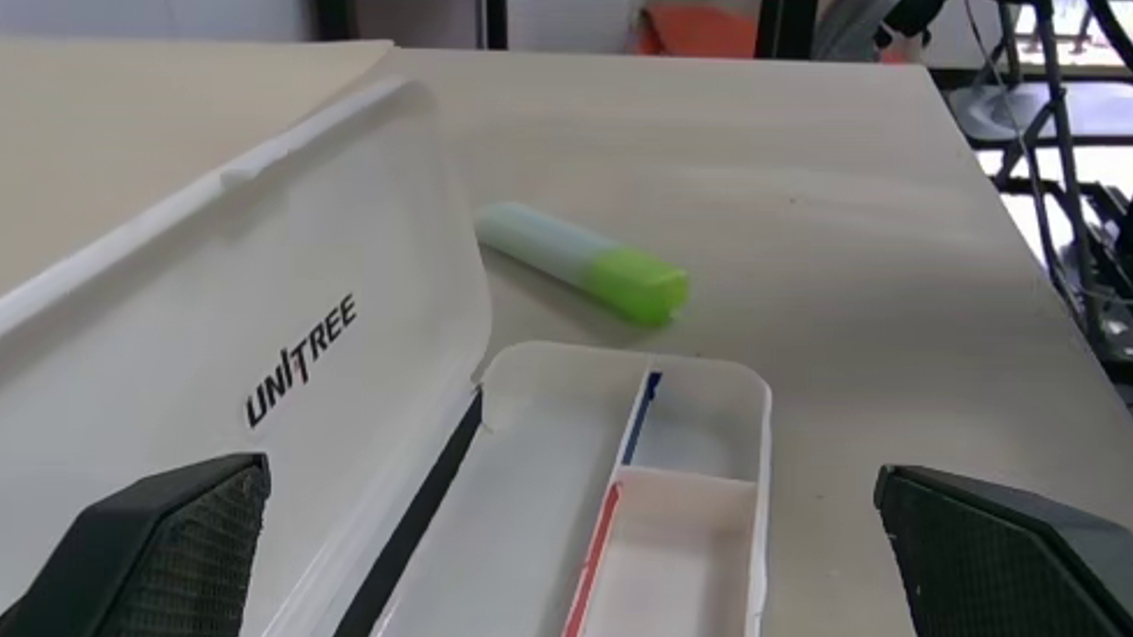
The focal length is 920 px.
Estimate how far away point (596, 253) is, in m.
0.35
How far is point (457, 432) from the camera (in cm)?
26.4
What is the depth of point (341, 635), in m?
0.20
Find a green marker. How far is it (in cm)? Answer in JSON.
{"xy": [642, 288], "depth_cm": 33.3}
